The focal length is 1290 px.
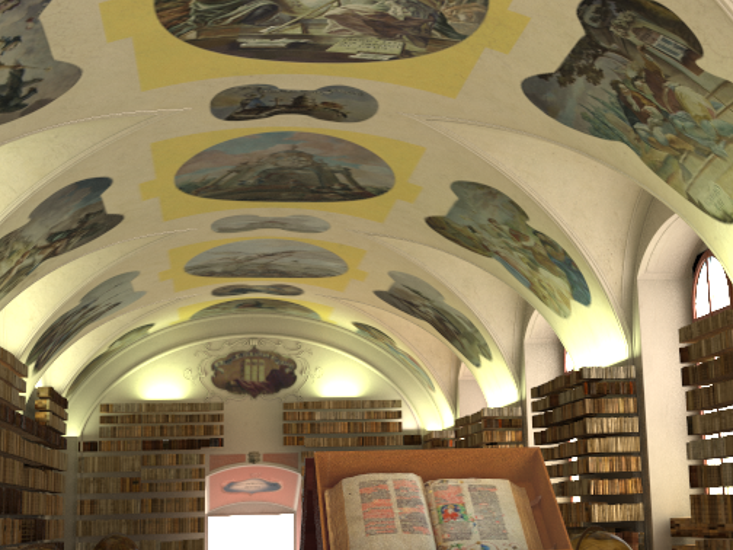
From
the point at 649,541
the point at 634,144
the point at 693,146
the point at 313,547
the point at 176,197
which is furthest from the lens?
the point at 176,197

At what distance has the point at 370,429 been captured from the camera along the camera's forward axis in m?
36.9

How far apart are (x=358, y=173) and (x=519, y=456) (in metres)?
15.5

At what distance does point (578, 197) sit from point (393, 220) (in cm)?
550

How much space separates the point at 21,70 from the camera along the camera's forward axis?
14836mm

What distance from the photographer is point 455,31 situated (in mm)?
15452

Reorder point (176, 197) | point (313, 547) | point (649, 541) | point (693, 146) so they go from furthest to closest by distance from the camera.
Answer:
point (176, 197) → point (649, 541) → point (693, 146) → point (313, 547)

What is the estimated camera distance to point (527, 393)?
28.2 m

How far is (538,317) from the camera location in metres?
27.8

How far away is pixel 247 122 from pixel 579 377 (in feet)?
21.7

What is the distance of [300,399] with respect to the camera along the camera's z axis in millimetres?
37593

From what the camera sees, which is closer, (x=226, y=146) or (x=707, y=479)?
(x=707, y=479)

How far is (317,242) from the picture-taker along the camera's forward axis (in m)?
28.0

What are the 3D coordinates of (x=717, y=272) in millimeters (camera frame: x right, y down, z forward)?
(5416, -33, 19659)

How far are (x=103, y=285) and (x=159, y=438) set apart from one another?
9882mm

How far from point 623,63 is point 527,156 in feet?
15.9

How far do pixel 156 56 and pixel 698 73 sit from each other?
662 centimetres

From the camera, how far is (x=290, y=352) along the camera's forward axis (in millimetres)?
37837

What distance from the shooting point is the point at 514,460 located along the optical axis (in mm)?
7008

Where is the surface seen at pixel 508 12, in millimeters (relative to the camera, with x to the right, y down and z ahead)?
(1617, -2994, 14569)

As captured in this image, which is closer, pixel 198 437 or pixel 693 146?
pixel 693 146

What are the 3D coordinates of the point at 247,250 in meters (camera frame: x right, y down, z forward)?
(-2.65, -0.54, 29.09)

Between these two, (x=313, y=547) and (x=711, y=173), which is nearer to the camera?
(x=313, y=547)
